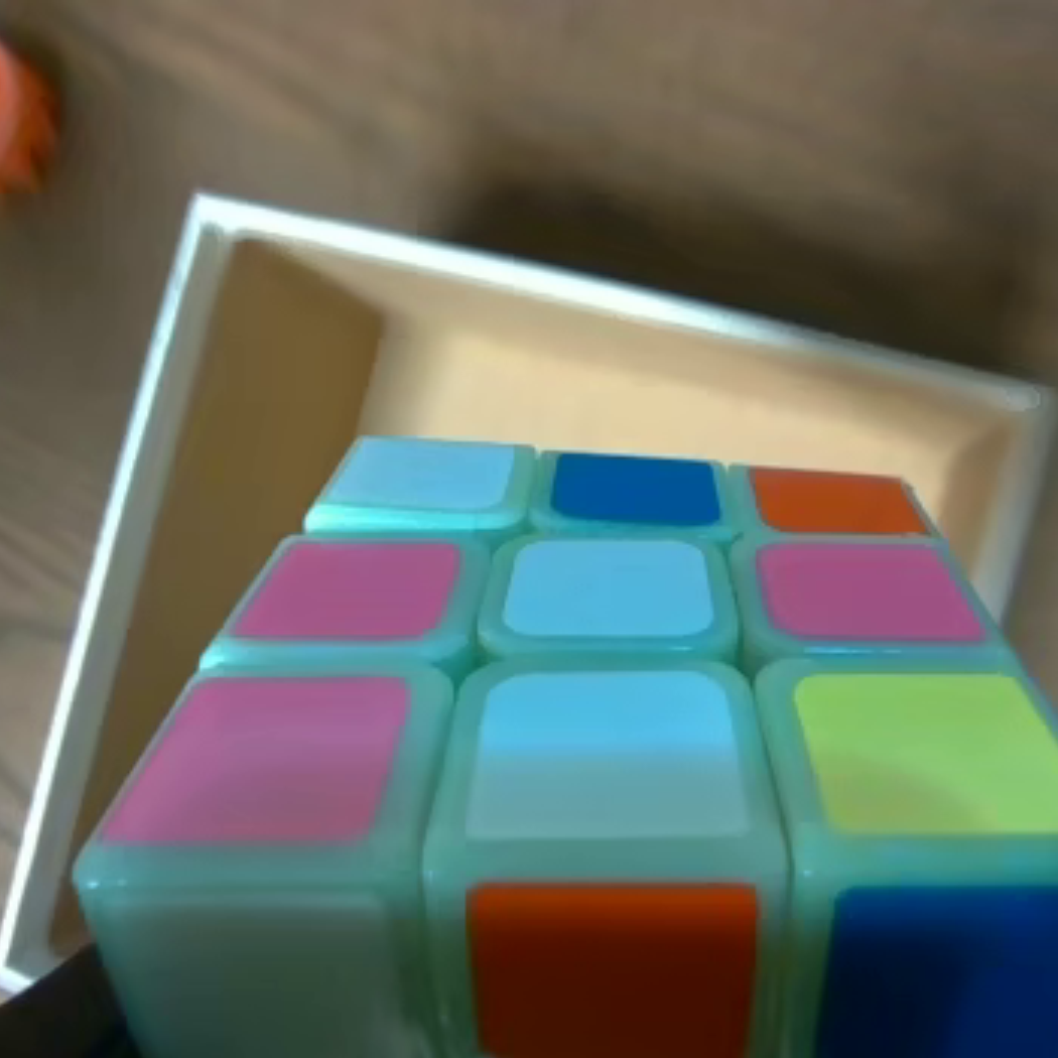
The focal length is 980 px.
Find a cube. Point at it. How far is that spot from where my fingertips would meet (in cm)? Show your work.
Where the fingertips would meet: at (599, 900), depth ≈ 9.5 cm
Cube: at (243, 872), depth ≈ 5.5 cm
Ahead = object depth - fingertip depth = 5.5 - 9.5 = -4.0 cm
Right of the fingertips ≈ -2.0 cm
Down from the fingertips ≈ -1.6 cm
Straight-line distance = sqrt(ahead^2 + right^2 + down^2) = sqrt((-4.0)^2 + (-2.0)^2 + (-1.6)^2) = 4.7 cm
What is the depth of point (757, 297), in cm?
29.7
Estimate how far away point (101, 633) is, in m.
0.223
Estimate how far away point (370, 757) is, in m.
0.063
